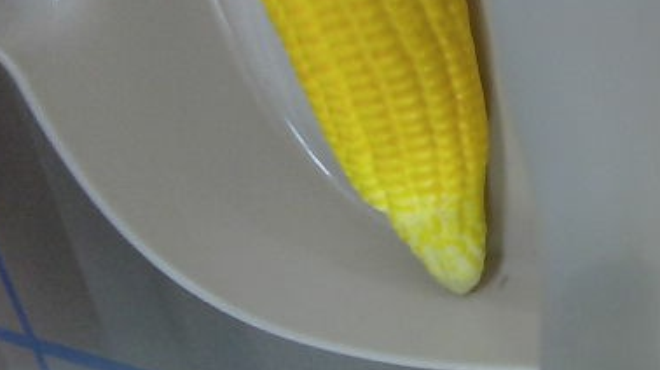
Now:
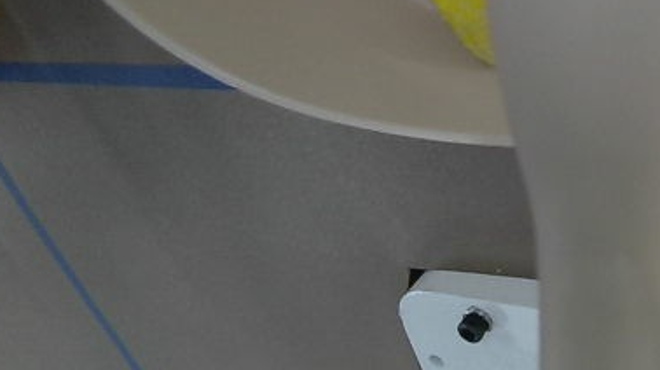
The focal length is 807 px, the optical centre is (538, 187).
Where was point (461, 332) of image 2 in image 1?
out of view
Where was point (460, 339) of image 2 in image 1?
out of view
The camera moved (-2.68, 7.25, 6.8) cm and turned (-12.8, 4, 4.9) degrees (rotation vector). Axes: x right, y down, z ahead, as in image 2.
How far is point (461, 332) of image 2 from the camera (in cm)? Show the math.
Same point in image 1: out of view, so can't triangulate
Depth ≈ 29.4 cm
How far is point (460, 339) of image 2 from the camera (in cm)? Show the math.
Same point in image 1: out of view, so can't triangulate
Depth ≈ 30.9 cm
